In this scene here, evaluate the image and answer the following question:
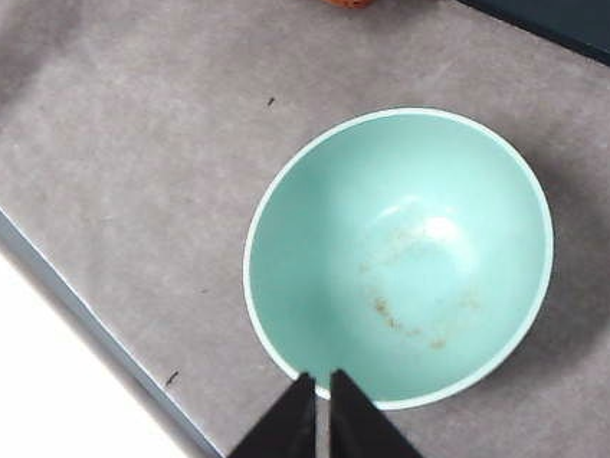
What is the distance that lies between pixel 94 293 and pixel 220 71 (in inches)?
5.77

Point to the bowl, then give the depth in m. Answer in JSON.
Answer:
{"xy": [402, 255], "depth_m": 0.301}

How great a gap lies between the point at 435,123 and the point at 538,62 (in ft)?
0.25

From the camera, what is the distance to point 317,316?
288 millimetres

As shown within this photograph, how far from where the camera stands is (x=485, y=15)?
12.99 inches

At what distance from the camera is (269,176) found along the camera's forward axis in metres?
0.35

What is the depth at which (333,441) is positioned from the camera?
11.0 centimetres

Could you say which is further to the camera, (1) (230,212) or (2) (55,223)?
(2) (55,223)

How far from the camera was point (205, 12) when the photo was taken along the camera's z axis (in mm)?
407

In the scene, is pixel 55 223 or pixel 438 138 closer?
pixel 438 138

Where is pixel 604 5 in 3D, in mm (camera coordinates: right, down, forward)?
(140, -104, 302)

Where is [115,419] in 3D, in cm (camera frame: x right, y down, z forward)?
(-9.4, 9.5, 32.6)

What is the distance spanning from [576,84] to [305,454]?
0.26 metres

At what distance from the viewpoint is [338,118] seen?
34.2cm

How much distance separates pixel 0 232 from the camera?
0.41m

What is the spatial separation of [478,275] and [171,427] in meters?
0.16

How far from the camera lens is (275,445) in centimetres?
9.2

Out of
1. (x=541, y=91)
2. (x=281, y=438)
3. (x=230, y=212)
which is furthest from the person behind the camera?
(x=230, y=212)
